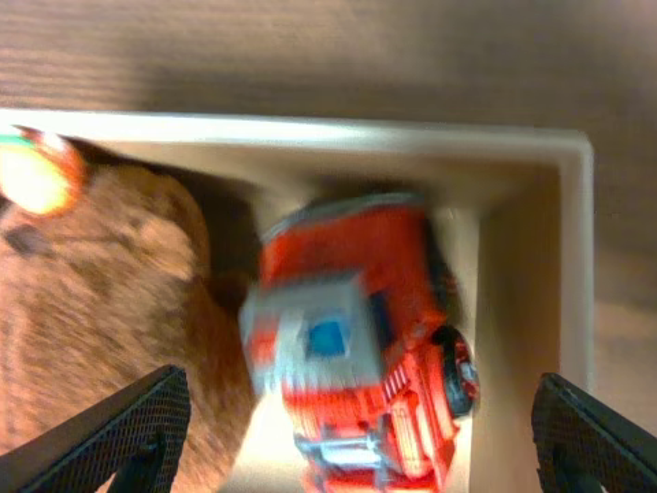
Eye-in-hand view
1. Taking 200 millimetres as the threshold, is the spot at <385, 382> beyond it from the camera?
No
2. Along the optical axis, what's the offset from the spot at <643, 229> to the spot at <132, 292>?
-70 millimetres
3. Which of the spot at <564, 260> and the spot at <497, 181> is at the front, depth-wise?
The spot at <564, 260>
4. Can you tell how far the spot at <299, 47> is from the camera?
218 millimetres
